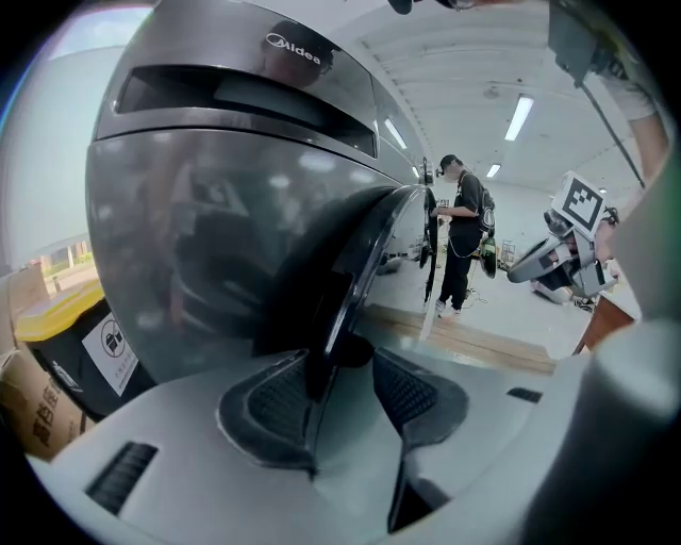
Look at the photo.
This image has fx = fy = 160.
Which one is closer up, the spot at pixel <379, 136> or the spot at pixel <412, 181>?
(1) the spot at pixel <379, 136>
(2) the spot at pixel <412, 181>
(1) the spot at pixel <379, 136>
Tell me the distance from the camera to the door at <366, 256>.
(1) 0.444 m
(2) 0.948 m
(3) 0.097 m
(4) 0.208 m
(3) 0.097 m
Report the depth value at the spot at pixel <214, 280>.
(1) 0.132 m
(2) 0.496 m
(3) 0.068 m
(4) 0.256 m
(3) 0.068 m
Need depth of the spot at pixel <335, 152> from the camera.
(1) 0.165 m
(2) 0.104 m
(2) 0.104 m
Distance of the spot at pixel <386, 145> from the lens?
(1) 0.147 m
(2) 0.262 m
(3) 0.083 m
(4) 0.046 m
(1) 0.147 m
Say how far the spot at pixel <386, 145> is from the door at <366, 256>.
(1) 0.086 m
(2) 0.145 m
(2) 0.145 m
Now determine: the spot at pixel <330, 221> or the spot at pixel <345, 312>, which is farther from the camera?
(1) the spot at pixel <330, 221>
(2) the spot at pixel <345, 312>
(1) the spot at pixel <330, 221>
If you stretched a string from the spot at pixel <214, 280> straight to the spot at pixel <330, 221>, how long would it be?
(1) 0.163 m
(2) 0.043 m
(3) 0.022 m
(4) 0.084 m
(4) 0.084 m
